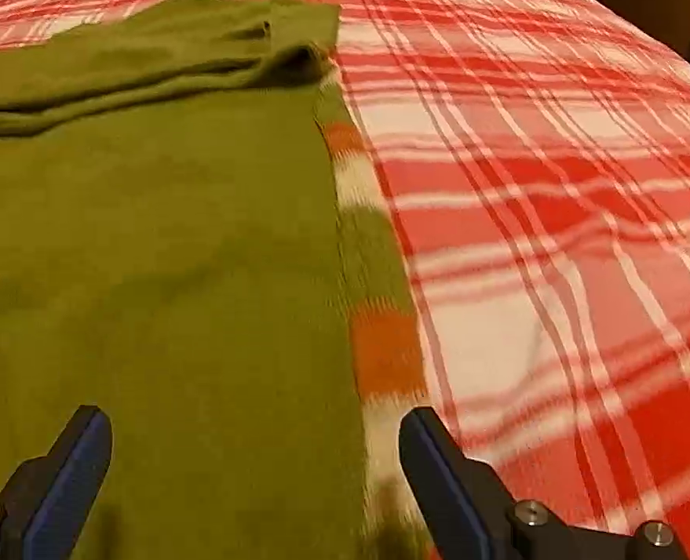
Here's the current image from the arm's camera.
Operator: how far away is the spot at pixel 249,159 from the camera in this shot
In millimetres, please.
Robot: 238 mm.
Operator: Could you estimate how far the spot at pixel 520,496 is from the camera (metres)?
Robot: 0.139 m.
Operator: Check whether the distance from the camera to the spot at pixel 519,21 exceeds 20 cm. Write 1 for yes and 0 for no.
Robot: 1
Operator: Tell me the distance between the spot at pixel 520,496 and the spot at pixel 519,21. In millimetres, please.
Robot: 538 mm.
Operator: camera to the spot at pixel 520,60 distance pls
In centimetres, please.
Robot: 39.3 cm.
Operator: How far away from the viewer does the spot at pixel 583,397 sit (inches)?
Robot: 6.3 in.
